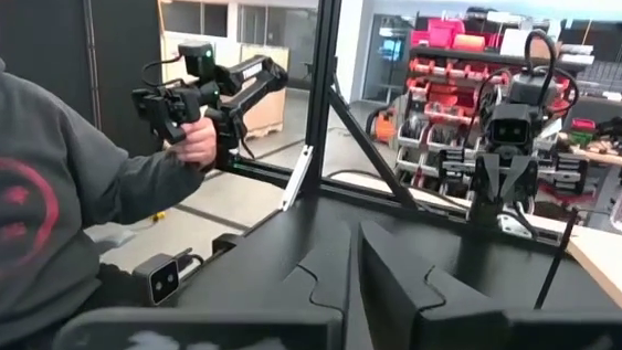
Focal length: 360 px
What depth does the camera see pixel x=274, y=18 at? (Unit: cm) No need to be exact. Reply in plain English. Relative to the camera, pixel x=274, y=18 sits at a depth of 456 cm.
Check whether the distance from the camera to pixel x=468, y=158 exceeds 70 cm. no
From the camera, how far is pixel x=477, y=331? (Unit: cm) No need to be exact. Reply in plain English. In camera coordinates, pixel x=477, y=331 has a depth of 4 cm.
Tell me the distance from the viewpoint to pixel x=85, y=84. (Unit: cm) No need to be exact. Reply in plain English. The camera sees pixel x=85, y=84 at a depth of 217 cm.
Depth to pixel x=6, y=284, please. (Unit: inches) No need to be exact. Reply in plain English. Pixel x=6, y=284 lies at roughly 22 in from the camera.
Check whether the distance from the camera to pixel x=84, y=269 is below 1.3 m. yes
